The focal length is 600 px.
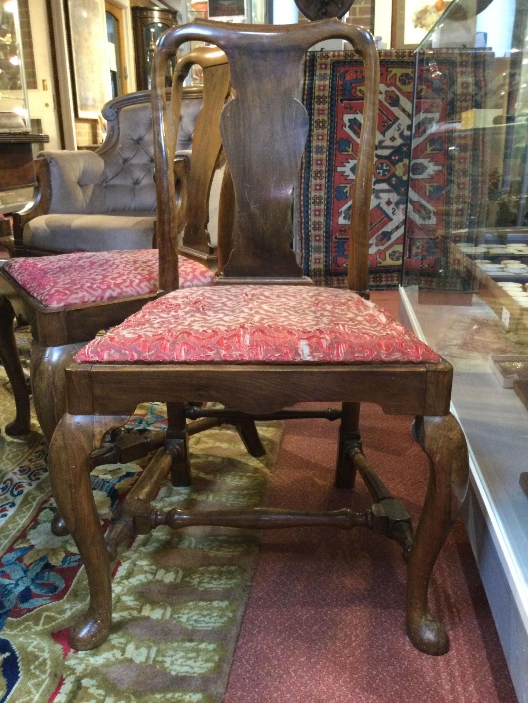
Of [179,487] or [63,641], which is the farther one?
[179,487]

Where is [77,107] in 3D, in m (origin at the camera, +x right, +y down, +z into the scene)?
(-2.09, -2.74, 6.73)

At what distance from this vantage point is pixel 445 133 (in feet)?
6.40

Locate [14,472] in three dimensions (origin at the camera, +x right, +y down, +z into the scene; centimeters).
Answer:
(-63, 30, 151)

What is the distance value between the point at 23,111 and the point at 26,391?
171 inches

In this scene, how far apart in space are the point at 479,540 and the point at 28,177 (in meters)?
3.23

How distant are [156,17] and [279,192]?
889 centimetres

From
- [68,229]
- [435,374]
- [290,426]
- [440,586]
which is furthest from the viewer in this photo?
[68,229]

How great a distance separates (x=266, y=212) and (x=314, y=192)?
1988 mm

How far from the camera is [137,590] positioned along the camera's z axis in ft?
3.48

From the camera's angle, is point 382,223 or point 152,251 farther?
point 382,223

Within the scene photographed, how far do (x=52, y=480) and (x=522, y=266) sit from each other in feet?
3.30

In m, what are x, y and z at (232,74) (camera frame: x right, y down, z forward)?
(-0.06, -0.55, 1.19)

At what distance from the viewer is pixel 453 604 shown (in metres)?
1.02

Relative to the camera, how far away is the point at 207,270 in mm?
1366

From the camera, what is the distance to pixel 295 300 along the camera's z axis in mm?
1023

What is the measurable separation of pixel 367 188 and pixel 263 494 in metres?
0.70

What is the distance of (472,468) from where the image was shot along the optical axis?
116 cm

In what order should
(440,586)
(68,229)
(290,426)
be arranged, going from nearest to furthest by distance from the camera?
(440,586) < (290,426) < (68,229)

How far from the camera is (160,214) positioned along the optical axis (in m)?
1.17

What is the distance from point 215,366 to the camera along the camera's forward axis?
819mm

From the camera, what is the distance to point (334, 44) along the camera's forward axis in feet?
10.6

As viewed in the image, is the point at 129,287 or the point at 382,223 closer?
the point at 129,287
